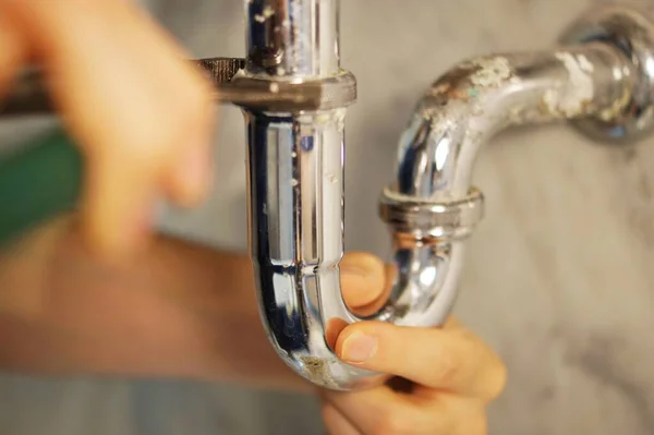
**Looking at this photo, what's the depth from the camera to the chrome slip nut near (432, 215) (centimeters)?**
around 46.4 cm

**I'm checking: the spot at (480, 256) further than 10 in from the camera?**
yes

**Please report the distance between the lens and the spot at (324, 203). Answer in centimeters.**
around 38.9 cm

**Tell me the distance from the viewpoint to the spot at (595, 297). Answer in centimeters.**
around 55.4 cm

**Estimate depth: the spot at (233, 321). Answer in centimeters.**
around 54.2 cm

